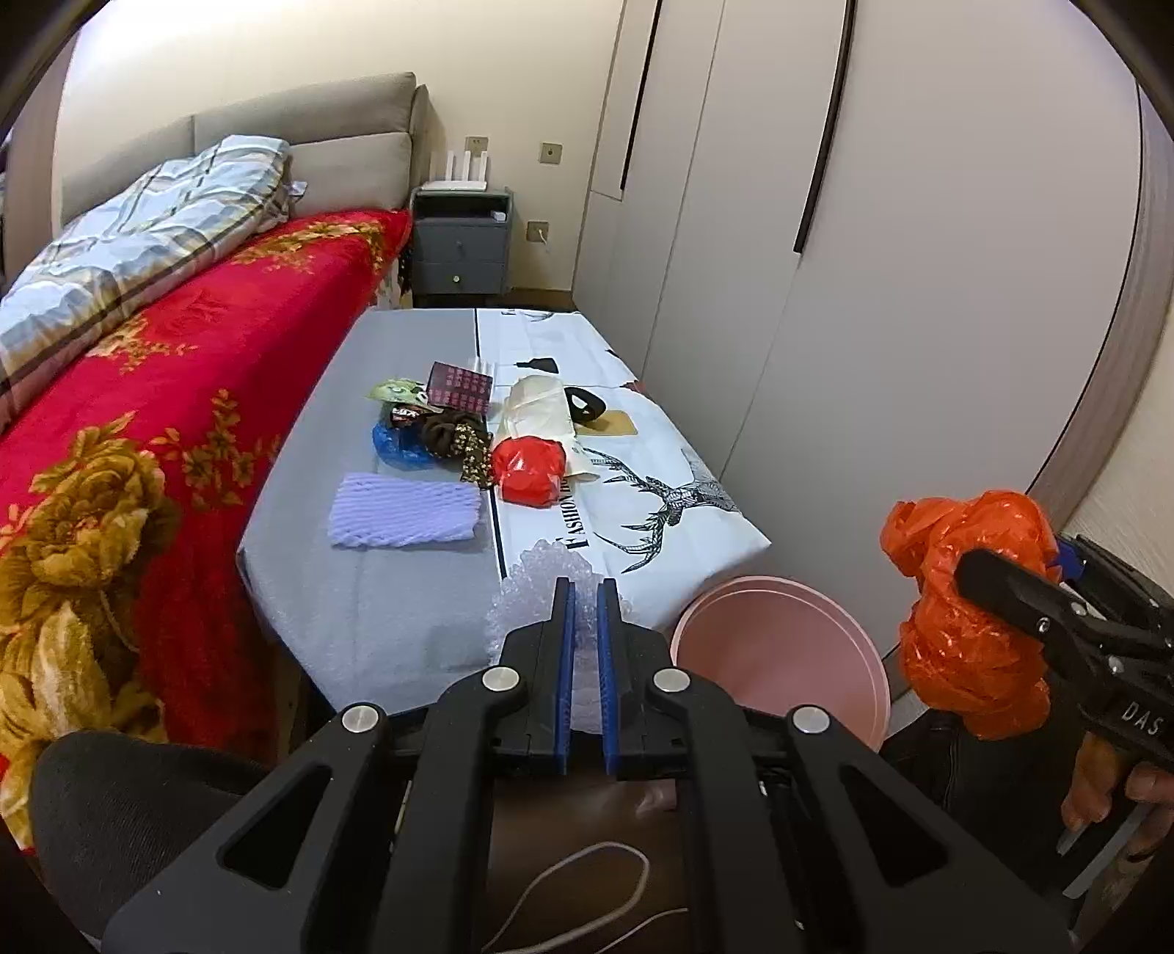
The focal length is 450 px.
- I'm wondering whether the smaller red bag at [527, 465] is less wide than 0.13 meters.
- yes
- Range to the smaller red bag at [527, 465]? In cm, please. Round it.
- roughly 44 centimeters
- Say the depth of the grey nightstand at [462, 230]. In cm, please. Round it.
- roughly 126 centimeters
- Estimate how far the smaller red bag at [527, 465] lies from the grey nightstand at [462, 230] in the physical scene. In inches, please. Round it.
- roughly 47 inches
